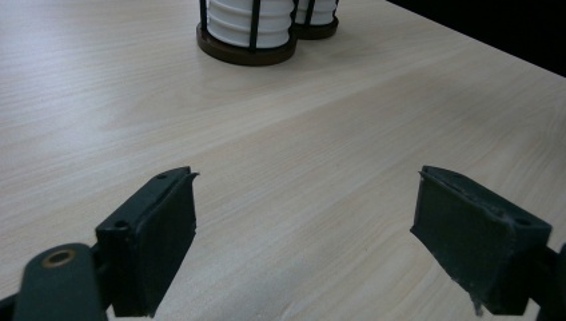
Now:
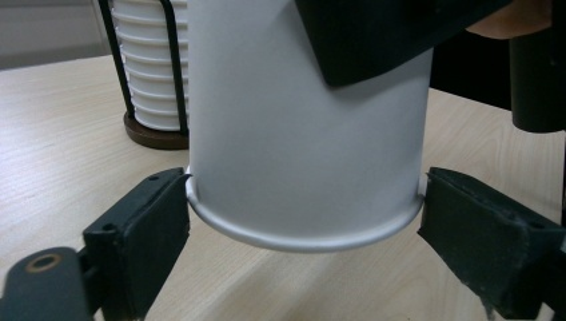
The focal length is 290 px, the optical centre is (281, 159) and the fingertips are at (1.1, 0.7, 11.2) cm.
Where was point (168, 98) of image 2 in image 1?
[244, 13]
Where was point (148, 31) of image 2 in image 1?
out of view
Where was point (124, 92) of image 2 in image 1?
[201, 2]
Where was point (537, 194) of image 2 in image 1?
out of view
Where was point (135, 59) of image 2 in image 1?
out of view
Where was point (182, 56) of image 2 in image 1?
out of view
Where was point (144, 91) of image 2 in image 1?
[220, 2]
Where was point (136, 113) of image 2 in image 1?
[209, 24]
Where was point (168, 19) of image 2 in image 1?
out of view
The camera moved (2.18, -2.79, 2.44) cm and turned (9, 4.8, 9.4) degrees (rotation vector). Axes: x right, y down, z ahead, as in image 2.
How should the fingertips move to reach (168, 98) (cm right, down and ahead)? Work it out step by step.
Same point in image 1: (244, 13)
Lens distortion: small
Without the rotation = (244, 13) rotated by (-9, -4.8, -9.4) degrees = (203, 74)
Shift in x = 203 - 168 = 35 px
Pixels from centre = 203 - 281 = -78 px
Depth = (focal length × move right - pixels from centre × move ahead) / shift = (290 × 2.18 - (-78) × 2.44) / 35 = (632.2 - (-190.32)) / 35 = 822.52 / 35 = 23.5 cm
Right of the camera = (x - centre x) × depth / focal length = (168 - 281) × 23.5 / 290 = -9.2 cm
Down from the camera = (y - centre y) × depth / focal length = (98 - 159) × 23.5 / 290 = -4.9 cm
Offset = (right, down, depth) - fingertips = (-9.2, -4.9, 23.5) - (1.1, 0.7, 11.2) = (-10.3, -5.6, 12.3) cm
If I closed now, would that point be between the fingertips? no
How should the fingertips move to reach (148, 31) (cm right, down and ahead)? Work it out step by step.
Same point in image 1: out of view, so can't triangulate
Depth by eye ≈ 21.2 cm
Right of the camera ≈ -9.8 cm
Down from the camera ≈ -9.5 cm
Offset = (right, down, depth) - fingertips = (-9.8, -9.5, 21.2) - (1.1, 0.7, 11.2) = (-10.9, -10.2, 10.0) cm
If I closed now, would that point be between the fingertips? no
